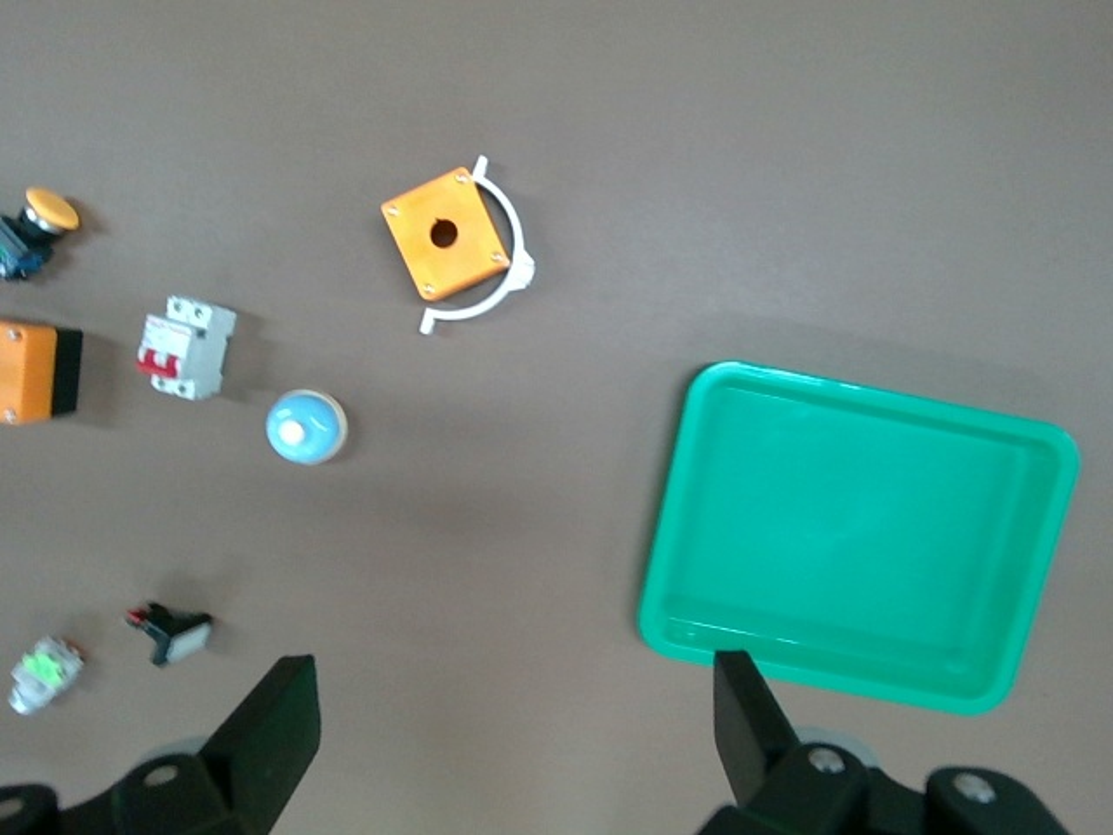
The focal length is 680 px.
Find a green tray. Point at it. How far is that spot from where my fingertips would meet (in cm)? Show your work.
Where the fingertips would meet: pixel (516, 665), depth: about 16.4 cm
Green tray: pixel (856, 534), depth: about 59.2 cm
Ahead = object depth - fingertip depth = 59.2 - 16.4 = 42.8 cm
Right of the fingertips: about 27.2 cm
Down from the fingertips: about 4.2 cm
Straight-line distance = sqrt(ahead^2 + right^2 + down^2) = sqrt(42.8^2 + 27.2^2 + 4.2^2) = 50.9 cm
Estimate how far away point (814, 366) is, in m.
0.57
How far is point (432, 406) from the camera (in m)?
0.59
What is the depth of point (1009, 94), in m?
0.54
